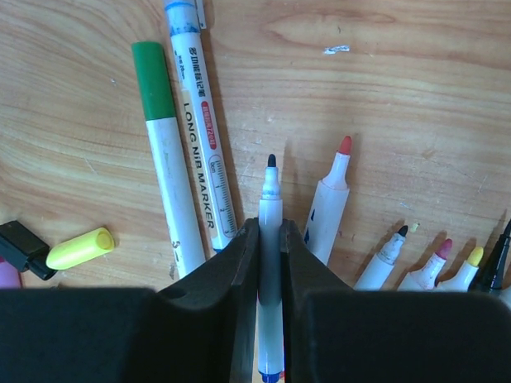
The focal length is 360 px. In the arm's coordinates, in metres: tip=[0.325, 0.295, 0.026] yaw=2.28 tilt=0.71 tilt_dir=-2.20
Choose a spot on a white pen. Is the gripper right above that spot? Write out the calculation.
White pen: at (270, 341)
Going straight down, the gripper lands at: (275, 226)
Gap right in the picture ~ 0.004 m
Gap up in the picture ~ -0.037 m
Picture right, in the arm's axes = (cos(yaw), sin(yaw)) = (cos(2.28), sin(2.28)) = (-0.651, 0.759)
Picture up, in the arm's axes = (-sin(yaw), cos(yaw)) = (-0.759, -0.651)
Move = gap right * picture right + gap up * picture up = 0.004 * (-0.651, 0.759) + (-0.037) * (-0.759, -0.651) = (0.025, 0.027) m
Goal = tip + move = (0.325, 0.295) + (0.025, 0.027) = (0.350, 0.322) m
Length of the move = sqrt(0.025**2 + 0.027**2) = 0.037 m
Lined up (within 0.02 m)? 0.037 >= 0.02, so no
